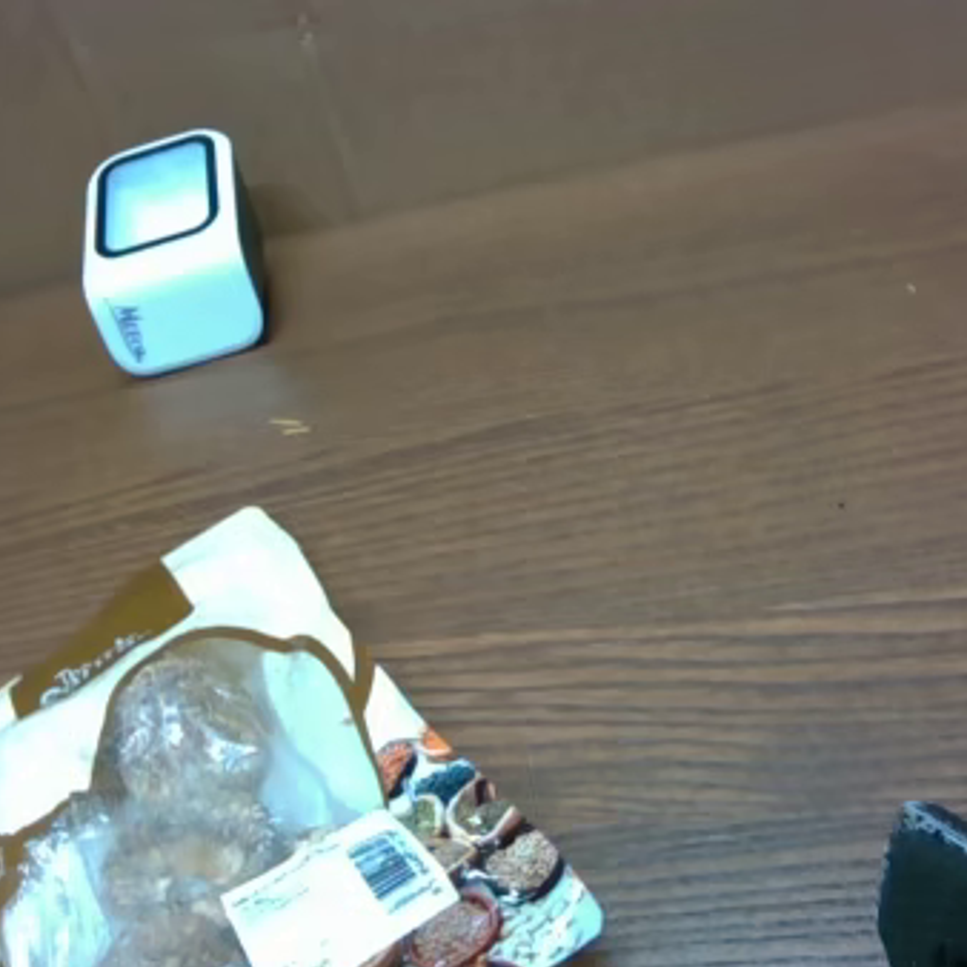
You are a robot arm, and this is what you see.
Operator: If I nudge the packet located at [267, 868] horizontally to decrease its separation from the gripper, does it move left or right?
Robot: right
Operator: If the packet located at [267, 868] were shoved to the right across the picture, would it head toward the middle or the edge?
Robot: the middle
